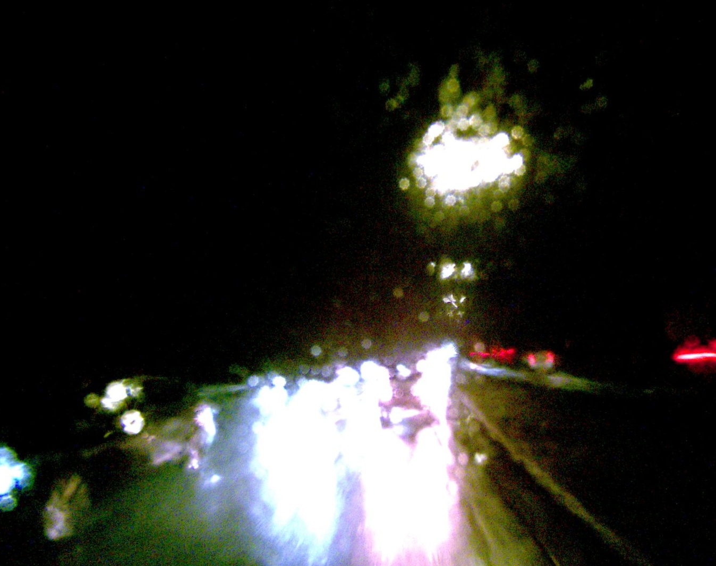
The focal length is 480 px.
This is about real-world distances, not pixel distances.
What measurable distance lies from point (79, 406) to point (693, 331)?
1193 inches

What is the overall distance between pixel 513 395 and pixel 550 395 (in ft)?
9.69

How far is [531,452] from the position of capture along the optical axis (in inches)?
273

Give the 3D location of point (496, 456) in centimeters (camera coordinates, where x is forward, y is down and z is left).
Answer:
(724, 272, -221)

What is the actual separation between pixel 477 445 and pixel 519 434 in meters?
0.84

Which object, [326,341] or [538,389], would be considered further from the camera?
[326,341]

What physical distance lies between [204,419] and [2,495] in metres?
3.75

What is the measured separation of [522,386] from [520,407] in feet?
12.7

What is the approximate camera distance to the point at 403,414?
41.9 feet

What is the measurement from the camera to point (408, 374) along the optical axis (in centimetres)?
1283

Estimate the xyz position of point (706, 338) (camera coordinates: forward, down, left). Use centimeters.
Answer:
(2594, 297, -1978)

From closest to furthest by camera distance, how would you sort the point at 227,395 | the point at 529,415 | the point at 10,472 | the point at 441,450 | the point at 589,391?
1. the point at 10,472
2. the point at 441,450
3. the point at 589,391
4. the point at 529,415
5. the point at 227,395

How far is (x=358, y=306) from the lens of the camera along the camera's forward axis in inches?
2812

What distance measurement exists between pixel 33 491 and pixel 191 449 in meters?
3.10

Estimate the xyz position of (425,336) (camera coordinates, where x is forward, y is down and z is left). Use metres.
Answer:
(12.87, 1.41, -1.81)

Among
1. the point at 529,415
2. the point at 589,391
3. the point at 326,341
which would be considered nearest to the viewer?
the point at 589,391

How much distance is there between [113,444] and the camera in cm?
524

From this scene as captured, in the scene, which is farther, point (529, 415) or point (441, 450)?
point (529, 415)

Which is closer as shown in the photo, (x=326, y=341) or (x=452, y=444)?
(x=452, y=444)

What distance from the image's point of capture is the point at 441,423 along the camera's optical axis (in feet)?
36.8

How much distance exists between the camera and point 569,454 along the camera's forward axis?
6.58 m

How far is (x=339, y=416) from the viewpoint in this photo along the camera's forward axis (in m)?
14.2

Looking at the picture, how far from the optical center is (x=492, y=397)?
48.3ft
